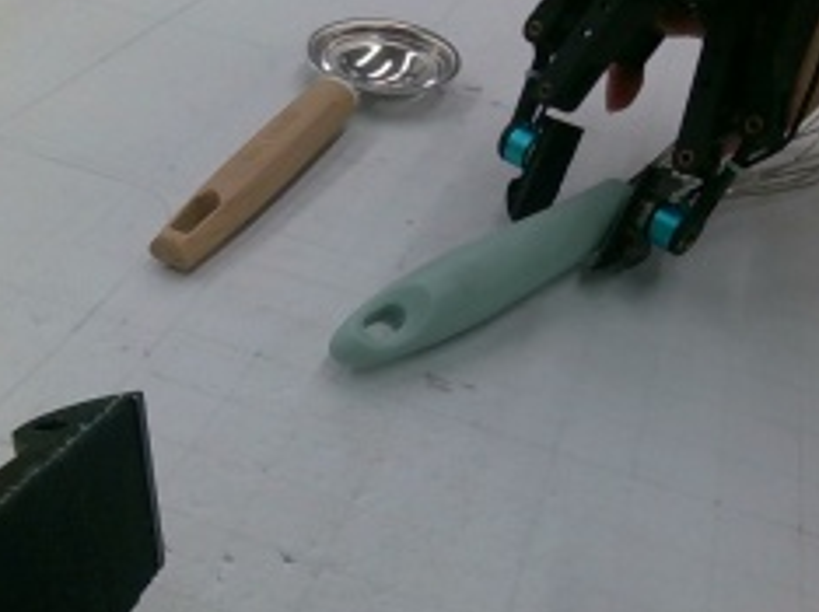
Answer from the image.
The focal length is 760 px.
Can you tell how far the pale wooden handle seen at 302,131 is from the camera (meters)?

~0.298 m

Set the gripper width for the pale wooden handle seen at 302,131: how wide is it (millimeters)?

~20 mm

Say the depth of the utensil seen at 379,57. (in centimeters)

~36.1 cm

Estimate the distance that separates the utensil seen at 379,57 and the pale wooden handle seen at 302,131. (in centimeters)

~8.8 cm

